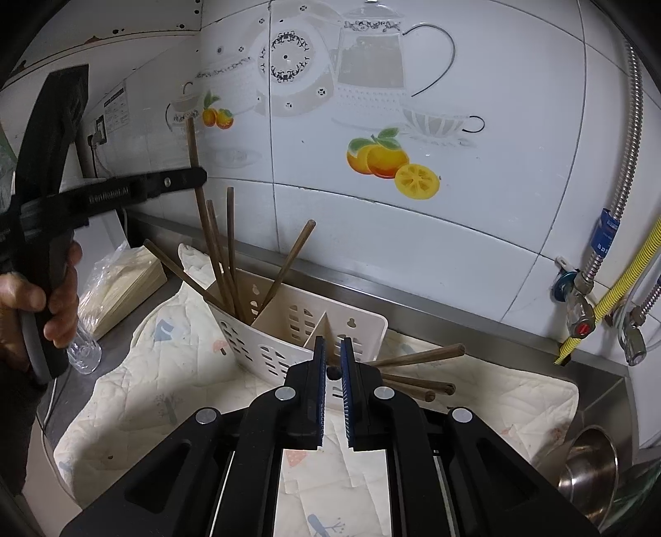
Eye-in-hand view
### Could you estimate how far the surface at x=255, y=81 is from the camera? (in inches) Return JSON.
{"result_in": 8.8}

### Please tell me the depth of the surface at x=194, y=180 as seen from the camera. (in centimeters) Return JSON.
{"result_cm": 16.9}

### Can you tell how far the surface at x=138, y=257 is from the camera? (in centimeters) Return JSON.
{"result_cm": 44.6}

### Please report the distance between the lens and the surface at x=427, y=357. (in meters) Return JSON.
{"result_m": 0.154}

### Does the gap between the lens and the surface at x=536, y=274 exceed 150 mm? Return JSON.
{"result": true}

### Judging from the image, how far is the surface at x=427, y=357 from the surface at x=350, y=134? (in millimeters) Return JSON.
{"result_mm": 219}

